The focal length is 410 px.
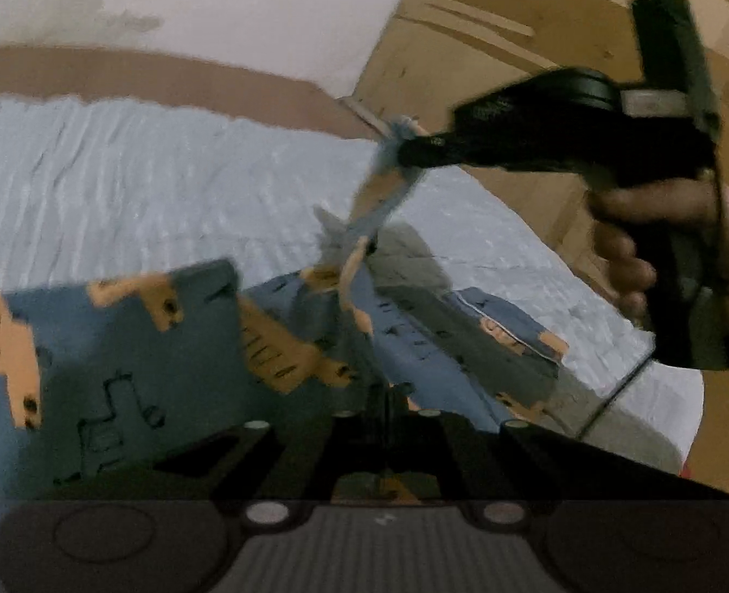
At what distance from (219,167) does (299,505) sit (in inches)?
14.53

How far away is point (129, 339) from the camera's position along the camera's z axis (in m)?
0.175

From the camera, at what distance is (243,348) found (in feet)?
0.633

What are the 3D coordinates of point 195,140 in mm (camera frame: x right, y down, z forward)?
(-185, -167, 387)

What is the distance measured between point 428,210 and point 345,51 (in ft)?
3.474

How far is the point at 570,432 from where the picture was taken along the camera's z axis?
0.270 m

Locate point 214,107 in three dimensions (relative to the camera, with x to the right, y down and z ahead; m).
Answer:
(-0.313, -0.386, 0.724)

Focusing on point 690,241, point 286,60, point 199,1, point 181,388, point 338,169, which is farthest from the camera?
point 286,60

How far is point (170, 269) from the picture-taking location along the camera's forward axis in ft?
0.825

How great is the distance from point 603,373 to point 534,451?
0.374m

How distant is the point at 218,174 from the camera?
0.356 m

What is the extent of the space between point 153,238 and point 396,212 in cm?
28.7

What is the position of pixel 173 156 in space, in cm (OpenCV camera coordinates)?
(-19.0, -13.8, 35.1)

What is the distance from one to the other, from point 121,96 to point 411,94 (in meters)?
0.840

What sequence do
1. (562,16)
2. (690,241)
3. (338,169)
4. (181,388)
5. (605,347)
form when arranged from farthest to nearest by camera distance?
(562,16), (338,169), (605,347), (181,388), (690,241)

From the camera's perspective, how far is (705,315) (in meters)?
0.135

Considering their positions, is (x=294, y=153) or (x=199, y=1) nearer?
(x=294, y=153)

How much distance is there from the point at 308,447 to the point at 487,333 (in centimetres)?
27.8

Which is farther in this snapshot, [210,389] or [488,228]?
[488,228]

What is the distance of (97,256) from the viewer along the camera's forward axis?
23.1cm

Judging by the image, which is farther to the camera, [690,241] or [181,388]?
[181,388]

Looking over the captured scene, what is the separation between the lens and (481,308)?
38.1 centimetres

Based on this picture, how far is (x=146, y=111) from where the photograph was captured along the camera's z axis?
1.317 ft
